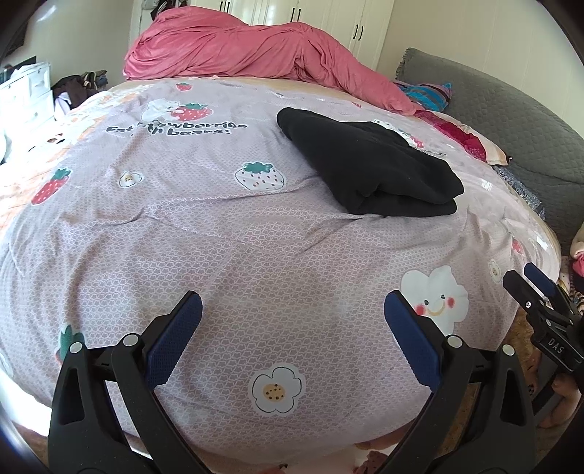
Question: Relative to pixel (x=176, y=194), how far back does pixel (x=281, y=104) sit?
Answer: 29.1 cm.

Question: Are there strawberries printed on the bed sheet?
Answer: Yes, there are.

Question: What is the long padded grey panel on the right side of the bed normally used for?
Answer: It is a headboard, used for leaning against and for finishing off the end of the bed.

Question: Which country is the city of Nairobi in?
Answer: Kenya

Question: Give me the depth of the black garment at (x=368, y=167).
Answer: 20.0 cm.

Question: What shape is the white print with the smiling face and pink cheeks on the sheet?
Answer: It is shaped like a puffy flower or cloud with rounded lobes.

